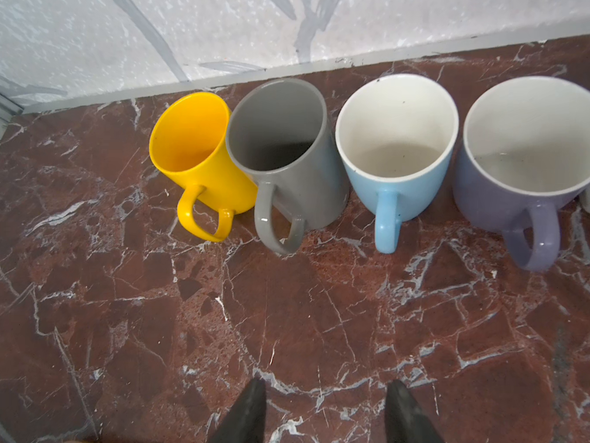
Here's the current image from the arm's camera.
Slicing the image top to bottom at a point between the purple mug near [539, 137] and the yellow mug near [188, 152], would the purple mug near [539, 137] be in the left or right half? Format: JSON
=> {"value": "right"}
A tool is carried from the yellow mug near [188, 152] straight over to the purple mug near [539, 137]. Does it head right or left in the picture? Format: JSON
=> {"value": "right"}
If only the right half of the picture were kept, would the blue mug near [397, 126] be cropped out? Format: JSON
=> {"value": "no"}
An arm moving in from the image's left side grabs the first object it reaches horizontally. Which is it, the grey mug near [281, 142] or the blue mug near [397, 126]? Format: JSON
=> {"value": "the grey mug"}
